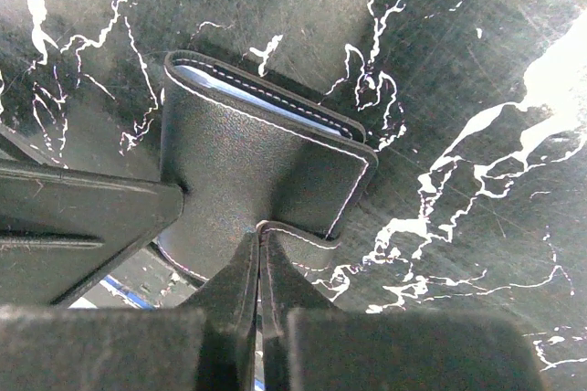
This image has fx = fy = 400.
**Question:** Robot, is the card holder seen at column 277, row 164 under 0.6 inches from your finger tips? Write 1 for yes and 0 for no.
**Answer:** 0

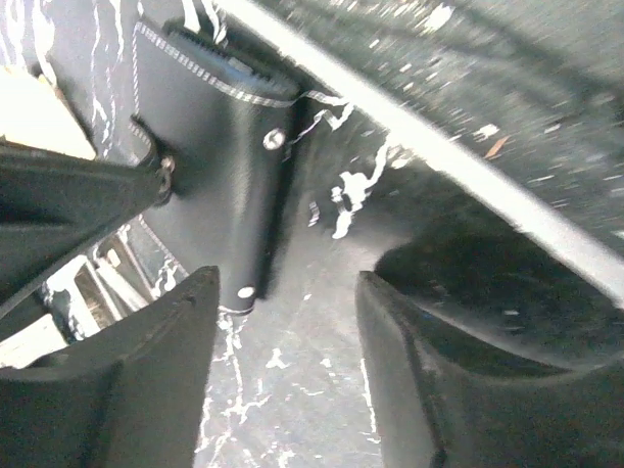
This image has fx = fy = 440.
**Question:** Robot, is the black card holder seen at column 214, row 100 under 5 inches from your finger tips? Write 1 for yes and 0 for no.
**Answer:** 1

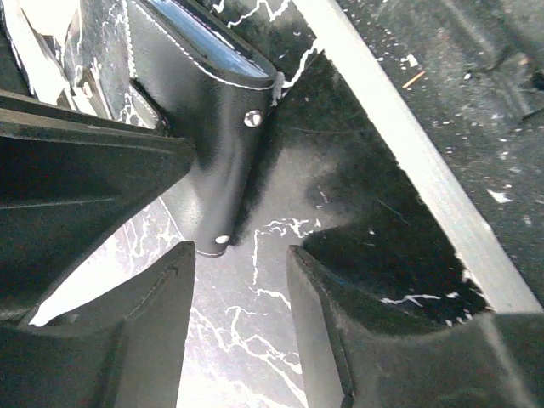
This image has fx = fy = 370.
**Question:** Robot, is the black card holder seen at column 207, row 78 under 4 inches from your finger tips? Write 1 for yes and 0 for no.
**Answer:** 1

